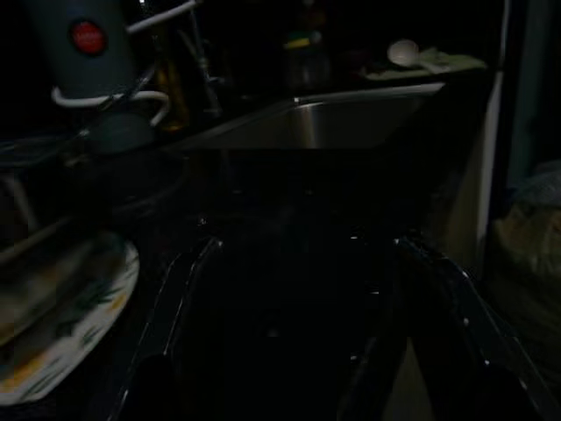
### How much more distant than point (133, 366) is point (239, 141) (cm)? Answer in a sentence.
Point (239, 141) is more remote from the camera than point (133, 366) by 69.5 cm.

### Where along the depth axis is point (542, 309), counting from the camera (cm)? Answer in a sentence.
The range from the camera to point (542, 309) is 87.8 cm.

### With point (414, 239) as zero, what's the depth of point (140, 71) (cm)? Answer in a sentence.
The depth of point (140, 71) exceeds that of point (414, 239) by 48.0 cm.

